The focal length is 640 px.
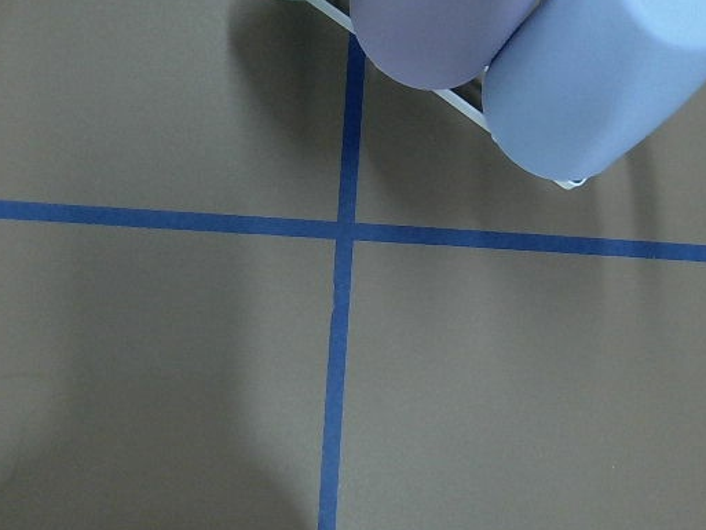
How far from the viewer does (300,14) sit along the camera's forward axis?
14.28 inches

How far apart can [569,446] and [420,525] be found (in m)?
0.096

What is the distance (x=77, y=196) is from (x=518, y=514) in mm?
304

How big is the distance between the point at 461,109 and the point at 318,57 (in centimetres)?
8.6

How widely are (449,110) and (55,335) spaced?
0.826 ft

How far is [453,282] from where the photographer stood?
0.361 meters

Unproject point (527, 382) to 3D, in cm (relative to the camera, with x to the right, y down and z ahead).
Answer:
(10.0, 6.7, 36.0)

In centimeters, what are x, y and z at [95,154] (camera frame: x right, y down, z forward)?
(-14.2, -6.1, 35.8)

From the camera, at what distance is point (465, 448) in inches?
14.13

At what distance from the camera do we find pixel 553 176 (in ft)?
0.971

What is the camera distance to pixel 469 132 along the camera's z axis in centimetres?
36.3

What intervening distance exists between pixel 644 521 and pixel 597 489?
0.034 metres

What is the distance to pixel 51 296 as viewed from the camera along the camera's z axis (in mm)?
356

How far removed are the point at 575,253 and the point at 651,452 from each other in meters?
0.123

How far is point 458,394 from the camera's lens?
1.180ft

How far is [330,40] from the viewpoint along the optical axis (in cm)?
36.3

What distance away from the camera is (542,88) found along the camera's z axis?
0.835 feet

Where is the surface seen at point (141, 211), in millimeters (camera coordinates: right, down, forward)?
(-117, -30, 358)
